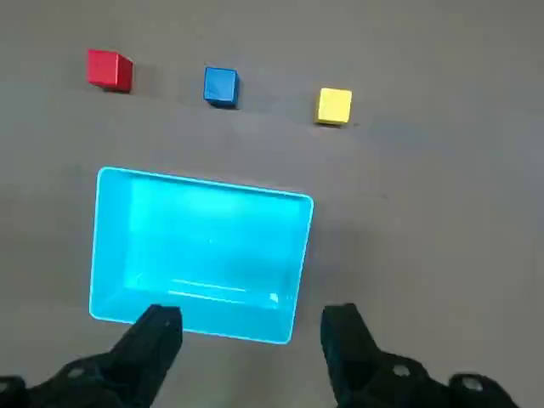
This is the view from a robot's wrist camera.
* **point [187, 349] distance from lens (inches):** 24.8
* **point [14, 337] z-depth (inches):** 24.7
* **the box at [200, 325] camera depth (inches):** 21.0
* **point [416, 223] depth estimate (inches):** 23.4
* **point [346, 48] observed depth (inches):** 21.6
